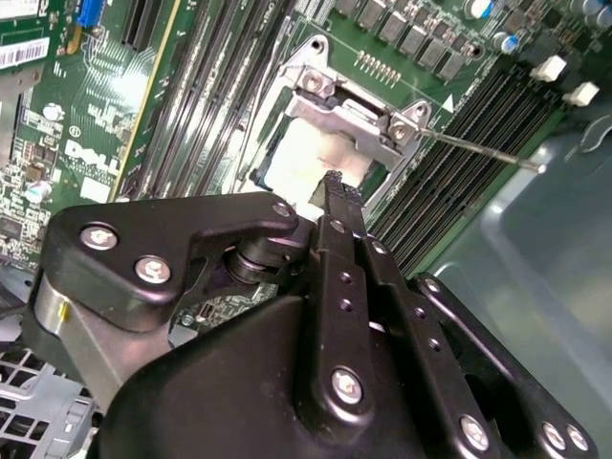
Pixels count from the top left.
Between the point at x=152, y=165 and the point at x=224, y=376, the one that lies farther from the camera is the point at x=152, y=165.
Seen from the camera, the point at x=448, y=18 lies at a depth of 6.1 in.
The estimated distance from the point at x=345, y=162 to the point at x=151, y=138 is 3.6 in.
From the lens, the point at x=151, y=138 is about 6.8 in away.
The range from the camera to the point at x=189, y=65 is 6.3 in.
